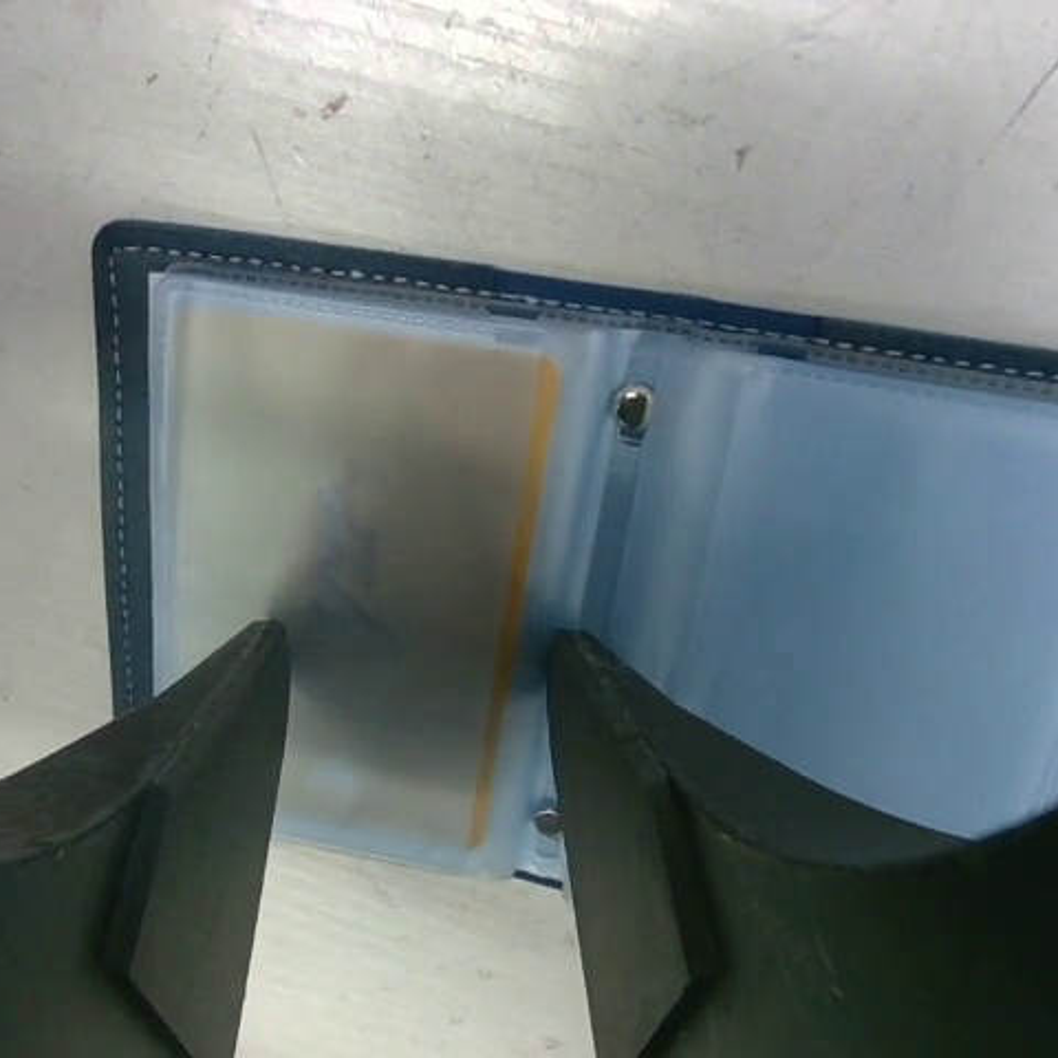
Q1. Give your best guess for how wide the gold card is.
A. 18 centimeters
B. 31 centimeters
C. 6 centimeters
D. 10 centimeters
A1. C. 6 centimeters

